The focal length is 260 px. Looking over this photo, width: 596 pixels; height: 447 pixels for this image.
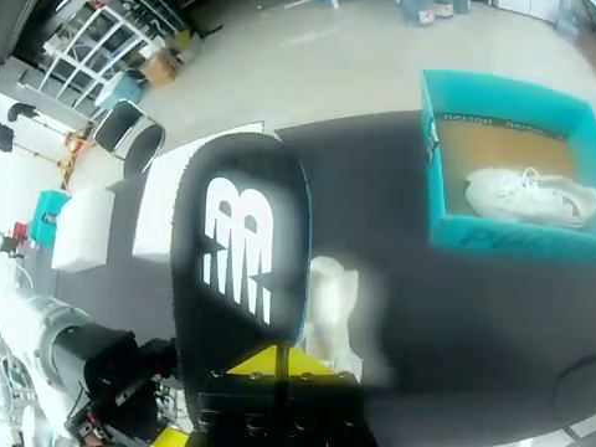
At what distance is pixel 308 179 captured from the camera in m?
0.567

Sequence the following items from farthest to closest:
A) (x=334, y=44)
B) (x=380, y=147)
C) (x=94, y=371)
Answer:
(x=334, y=44), (x=380, y=147), (x=94, y=371)

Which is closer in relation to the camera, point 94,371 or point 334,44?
point 94,371

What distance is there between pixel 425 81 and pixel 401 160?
179 mm

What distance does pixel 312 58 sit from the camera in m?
1.778

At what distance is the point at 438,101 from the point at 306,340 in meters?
0.504

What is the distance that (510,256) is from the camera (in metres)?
0.367

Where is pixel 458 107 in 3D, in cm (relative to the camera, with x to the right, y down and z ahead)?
(32.8, -24.5, 42.6)

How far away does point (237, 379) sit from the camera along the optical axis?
3.25 inches

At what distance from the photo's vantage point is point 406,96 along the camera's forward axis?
4.579 ft

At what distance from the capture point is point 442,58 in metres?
1.373

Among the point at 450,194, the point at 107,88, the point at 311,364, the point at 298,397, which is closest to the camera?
the point at 298,397

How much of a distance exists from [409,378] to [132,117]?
1.702m

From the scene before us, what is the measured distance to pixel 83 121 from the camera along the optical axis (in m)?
3.235

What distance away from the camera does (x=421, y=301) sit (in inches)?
16.26

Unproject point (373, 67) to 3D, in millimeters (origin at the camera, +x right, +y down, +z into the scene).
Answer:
(528, -1096, 1548)

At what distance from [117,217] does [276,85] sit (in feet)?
4.988

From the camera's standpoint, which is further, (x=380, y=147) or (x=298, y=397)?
(x=380, y=147)

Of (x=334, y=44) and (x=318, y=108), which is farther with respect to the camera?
(x=334, y=44)

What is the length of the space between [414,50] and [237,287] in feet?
6.813

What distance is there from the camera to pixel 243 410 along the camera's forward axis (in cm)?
6.8

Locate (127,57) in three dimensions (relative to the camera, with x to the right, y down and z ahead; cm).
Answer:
(-236.4, -246.8, 260.3)

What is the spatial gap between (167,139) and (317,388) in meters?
2.566
